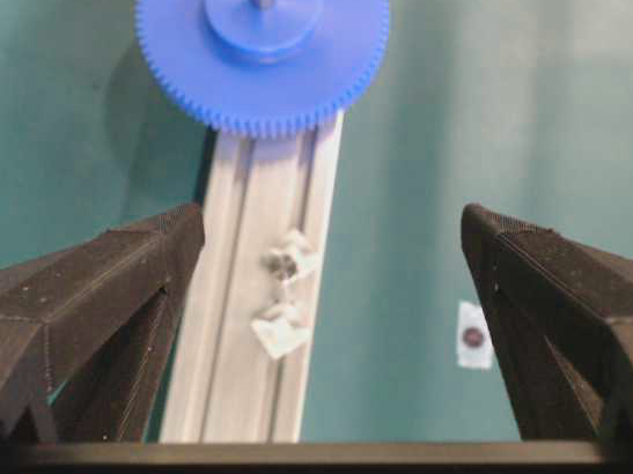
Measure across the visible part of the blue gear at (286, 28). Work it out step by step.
Actual size ≈ 12.0 cm
Edges: (137, 28), (388, 28)
Size in the image = 388 - 137 = 251 px
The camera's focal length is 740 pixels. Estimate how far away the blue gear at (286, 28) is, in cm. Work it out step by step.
Distance = focal length · actual size / size in the image = 740 · 12.0 / 251 = 35.4 cm
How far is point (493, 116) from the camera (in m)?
0.409
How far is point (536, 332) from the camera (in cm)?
13.6
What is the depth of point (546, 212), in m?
0.394
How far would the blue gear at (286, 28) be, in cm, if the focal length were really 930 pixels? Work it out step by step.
Distance = focal length · actual size / size in the image = 930 · 12.0 / 251 = 44.5 cm
